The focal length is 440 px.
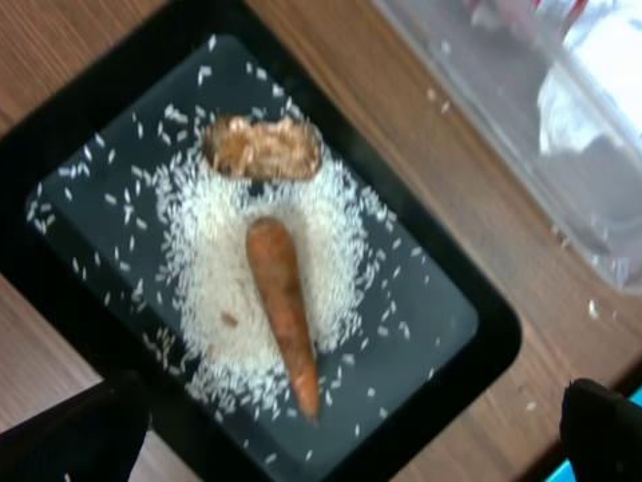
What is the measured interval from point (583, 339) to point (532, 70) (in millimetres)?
179

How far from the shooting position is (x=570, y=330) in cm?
27.4

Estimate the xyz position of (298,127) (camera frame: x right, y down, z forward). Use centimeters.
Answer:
(-1.2, -6.4, 24.8)

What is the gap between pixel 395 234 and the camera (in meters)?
0.270

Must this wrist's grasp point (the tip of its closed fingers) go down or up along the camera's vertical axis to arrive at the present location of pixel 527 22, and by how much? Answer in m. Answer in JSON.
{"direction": "up", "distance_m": 0.122}

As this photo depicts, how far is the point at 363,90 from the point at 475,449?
0.242m

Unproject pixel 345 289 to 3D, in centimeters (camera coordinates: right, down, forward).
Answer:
(1.6, 3.0, 26.9)

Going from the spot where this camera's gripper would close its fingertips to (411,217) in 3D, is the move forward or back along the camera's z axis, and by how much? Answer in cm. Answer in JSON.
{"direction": "forward", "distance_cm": 16.1}

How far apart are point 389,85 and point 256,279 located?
14.7cm

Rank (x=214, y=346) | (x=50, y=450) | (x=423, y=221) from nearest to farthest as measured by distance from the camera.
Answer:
(x=50, y=450), (x=423, y=221), (x=214, y=346)

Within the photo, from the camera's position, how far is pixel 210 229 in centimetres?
26.9

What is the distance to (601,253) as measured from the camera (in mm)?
273

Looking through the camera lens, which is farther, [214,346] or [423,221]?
[214,346]

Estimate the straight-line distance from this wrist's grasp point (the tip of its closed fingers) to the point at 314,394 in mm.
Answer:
171

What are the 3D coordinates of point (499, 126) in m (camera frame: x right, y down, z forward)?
(0.114, -0.073, 0.269)

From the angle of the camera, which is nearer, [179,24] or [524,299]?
[179,24]

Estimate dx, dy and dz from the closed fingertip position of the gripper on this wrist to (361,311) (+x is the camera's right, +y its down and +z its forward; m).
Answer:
(0.019, 0.010, 0.175)

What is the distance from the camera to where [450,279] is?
0.268 metres

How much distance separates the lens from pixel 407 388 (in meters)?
0.271

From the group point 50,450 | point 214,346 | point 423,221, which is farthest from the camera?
point 214,346

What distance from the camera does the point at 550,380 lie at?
0.899ft

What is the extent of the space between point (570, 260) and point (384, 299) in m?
0.128

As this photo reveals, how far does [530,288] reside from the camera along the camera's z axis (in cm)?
27.4

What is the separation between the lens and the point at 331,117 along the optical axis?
255mm

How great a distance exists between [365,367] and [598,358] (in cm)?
15.8

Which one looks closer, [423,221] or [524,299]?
[423,221]

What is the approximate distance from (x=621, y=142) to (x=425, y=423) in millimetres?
180
